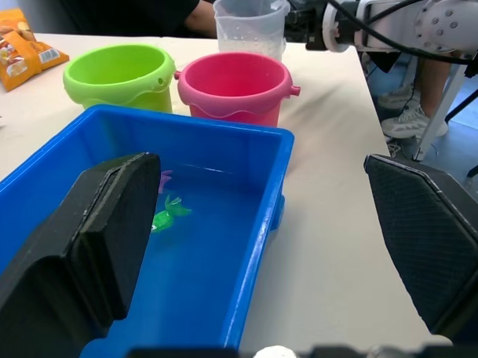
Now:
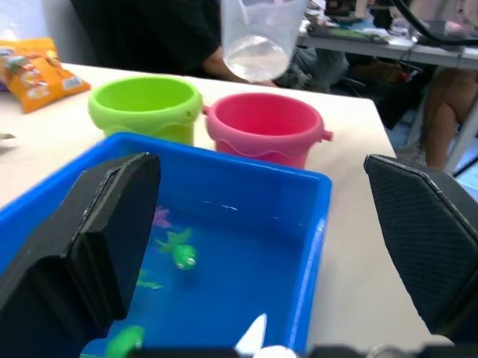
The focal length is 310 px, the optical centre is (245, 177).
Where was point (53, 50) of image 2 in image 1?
[24, 22]
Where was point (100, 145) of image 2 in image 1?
[79, 120]
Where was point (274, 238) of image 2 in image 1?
[248, 191]
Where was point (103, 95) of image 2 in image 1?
[77, 69]
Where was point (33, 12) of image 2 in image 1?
out of view
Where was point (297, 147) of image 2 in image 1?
[264, 105]
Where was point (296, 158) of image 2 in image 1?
[263, 115]
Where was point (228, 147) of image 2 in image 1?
[198, 110]
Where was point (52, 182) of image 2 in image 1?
[37, 159]
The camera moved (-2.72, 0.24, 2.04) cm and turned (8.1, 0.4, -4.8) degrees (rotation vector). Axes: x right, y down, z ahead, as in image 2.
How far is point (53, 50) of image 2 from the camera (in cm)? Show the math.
Match in image 1: (24, 22)
Lens distortion: small
Corrected for the turn = (24, 22) rotated by (-8.1, -0.4, 4.8) degrees = (46, 56)
Disparity in x = 46 - 53 = -7 px, too small to triangulate
Depth: about 55.4 cm
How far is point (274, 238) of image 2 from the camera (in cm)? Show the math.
Match in image 1: (248, 191)
Lens distortion: small
Corrected for the turn = (248, 191) rotated by (-8.1, -0.4, 4.8) degrees = (243, 236)
Disparity in x = 243 - 274 = -31 px
Pixels from centre = 243 - 245 = -2 px
Depth = (focal length * move right - pixels from centre * move ahead) / disparity = (310 * (-2.72) - (-2) * 2.04) / (-31) = (-843.2 - (-4.08)) / (-31) = -839.12 / (-31) = 27.1 cm
